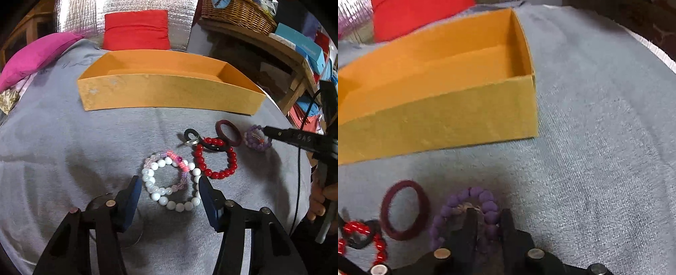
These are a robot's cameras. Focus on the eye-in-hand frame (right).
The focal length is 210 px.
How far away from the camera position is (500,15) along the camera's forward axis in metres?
0.265

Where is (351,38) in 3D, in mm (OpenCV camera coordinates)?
(-748, -529, 719)

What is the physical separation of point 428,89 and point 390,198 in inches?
6.19

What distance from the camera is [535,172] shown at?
15.9cm

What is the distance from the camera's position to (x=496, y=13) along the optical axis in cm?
26.3

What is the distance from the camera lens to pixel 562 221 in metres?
0.130

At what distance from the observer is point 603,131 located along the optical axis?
17.3 centimetres

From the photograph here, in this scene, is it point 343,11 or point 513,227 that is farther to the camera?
point 343,11

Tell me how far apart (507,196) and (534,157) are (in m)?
0.040

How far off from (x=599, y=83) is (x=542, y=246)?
184mm

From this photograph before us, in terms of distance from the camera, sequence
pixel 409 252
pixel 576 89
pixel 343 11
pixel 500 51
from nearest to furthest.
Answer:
1. pixel 409 252
2. pixel 576 89
3. pixel 500 51
4. pixel 343 11

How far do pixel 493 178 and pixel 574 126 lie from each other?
87 mm

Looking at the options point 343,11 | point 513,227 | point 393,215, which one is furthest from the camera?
point 343,11

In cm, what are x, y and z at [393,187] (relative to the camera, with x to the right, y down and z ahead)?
(-10.5, 4.4, 16.5)

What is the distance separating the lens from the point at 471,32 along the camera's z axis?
288 mm

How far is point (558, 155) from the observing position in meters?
0.165

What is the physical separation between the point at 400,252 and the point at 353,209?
3.17 inches

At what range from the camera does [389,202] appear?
156mm

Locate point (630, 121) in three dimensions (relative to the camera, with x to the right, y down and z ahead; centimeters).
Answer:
(12.1, -1.9, 17.5)

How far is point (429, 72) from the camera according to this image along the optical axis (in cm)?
29.1

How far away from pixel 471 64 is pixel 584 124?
0.180m

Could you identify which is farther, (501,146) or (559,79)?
(559,79)

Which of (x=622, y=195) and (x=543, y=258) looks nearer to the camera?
(x=543, y=258)
